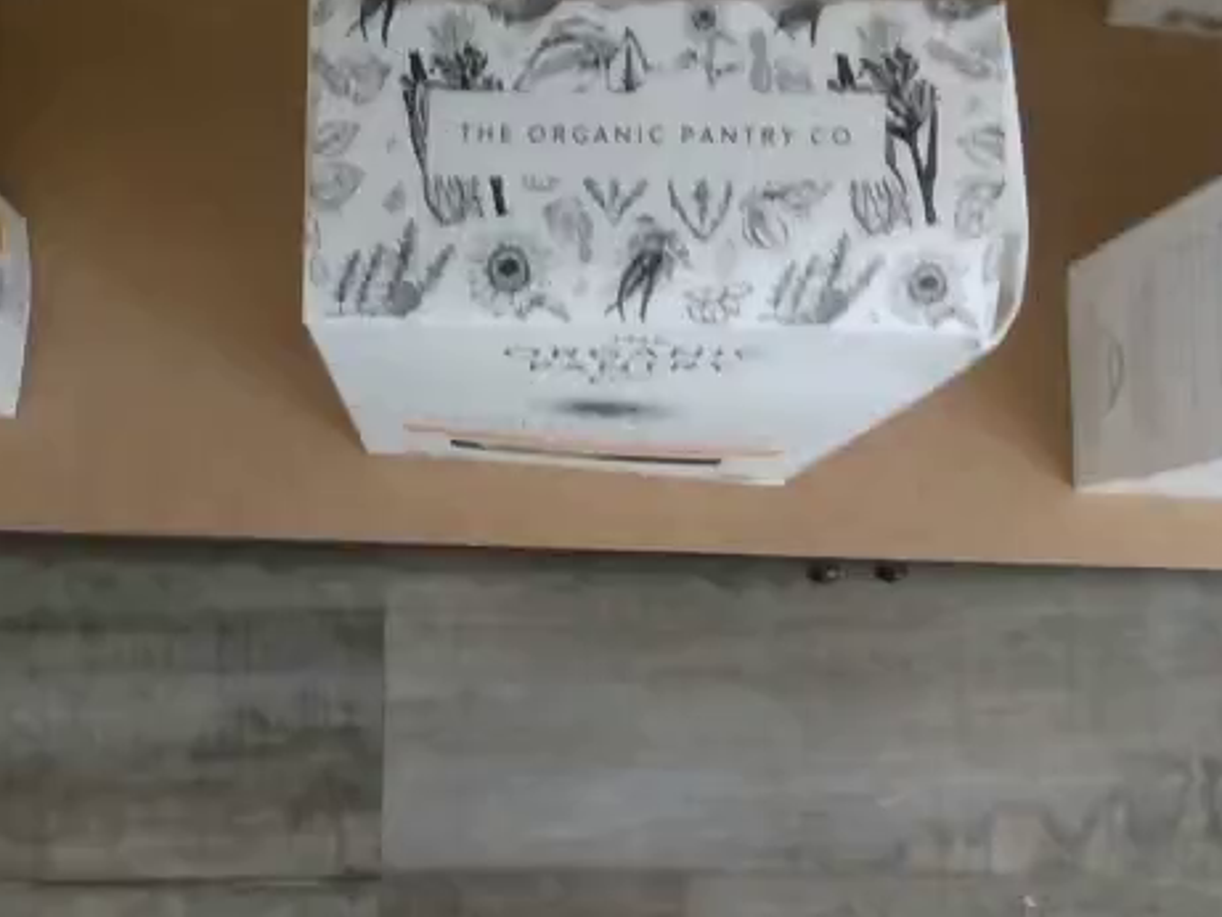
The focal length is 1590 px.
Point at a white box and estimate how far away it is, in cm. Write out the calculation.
Position in the image: (632, 226)
Endpoints: (307, 207), (1024, 251)
Apparent size = √((1024 − 307)² + (251 − 207)²) = 718 px
Real size ≈ 12.2 cm
Distance from the camera = focal length × real size ÷ apparent size = 1590 × 12.2 ÷ 718 = 27.0 cm
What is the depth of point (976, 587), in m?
0.522
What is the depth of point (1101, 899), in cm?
51.0
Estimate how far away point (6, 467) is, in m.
0.454
